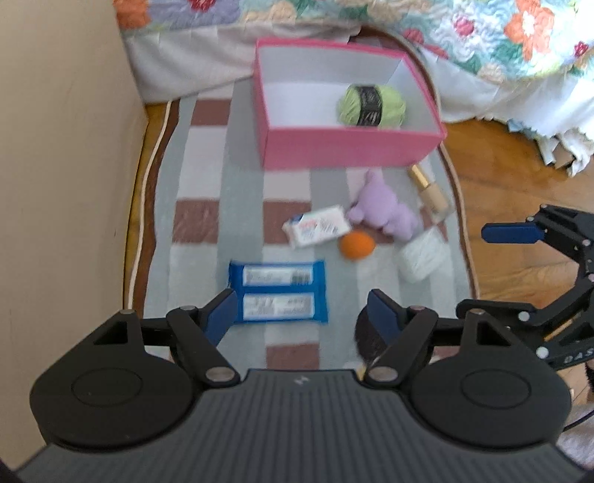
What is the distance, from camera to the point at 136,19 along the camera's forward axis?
263mm

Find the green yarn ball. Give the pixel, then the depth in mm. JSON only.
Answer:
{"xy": [371, 104], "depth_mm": 409}

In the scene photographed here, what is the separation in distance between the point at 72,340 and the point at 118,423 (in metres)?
0.237

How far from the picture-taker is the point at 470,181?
504 millimetres

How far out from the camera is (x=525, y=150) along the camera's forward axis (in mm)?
619

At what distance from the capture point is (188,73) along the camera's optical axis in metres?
0.395

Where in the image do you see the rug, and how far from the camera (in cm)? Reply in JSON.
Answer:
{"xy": [208, 185], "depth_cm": 38.7}

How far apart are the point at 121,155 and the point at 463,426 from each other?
41.2cm

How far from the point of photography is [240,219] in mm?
381

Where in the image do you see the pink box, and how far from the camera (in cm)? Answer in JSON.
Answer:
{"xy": [349, 146], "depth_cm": 37.0}

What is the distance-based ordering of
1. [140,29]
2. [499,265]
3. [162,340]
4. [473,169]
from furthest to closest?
1. [473,169]
2. [499,265]
3. [140,29]
4. [162,340]

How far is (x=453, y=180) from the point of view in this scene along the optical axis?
1.597ft

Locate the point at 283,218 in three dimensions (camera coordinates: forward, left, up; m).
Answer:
(0.393, 0.022, 0.018)

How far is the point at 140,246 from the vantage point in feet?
1.119

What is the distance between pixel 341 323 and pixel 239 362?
0.146 metres

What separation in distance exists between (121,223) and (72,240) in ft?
0.398

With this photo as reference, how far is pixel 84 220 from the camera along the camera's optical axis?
0.743 ft

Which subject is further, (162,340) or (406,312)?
(406,312)

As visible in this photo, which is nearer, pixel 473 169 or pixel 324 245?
pixel 324 245

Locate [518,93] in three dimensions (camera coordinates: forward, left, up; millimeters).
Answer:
(455, -537, 337)
